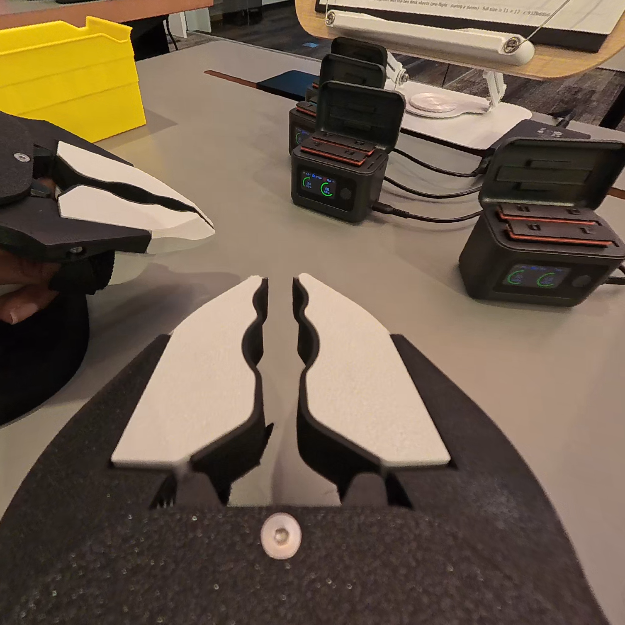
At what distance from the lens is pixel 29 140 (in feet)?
0.469

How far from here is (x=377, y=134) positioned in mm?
291

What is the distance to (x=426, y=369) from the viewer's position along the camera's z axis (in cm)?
8.8

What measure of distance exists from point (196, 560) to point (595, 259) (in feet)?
0.838

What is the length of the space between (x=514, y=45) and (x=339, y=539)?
39.4 centimetres

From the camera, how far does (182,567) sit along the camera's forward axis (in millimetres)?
46

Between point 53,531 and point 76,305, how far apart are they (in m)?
0.204

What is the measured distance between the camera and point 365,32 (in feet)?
1.158

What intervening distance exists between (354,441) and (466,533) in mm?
22

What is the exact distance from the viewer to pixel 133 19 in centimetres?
55.9

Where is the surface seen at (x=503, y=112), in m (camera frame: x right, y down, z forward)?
(0.251, -0.269, 0.467)

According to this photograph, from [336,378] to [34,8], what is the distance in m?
0.766

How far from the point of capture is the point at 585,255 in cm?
21.3

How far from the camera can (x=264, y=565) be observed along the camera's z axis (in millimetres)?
47

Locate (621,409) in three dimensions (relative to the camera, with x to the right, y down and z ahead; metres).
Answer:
(0.168, 0.053, 0.205)

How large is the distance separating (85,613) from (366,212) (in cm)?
29.1

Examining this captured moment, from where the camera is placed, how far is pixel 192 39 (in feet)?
11.020

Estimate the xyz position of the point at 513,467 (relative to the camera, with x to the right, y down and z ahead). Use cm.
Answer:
(3.7, 2.9, 6.7)
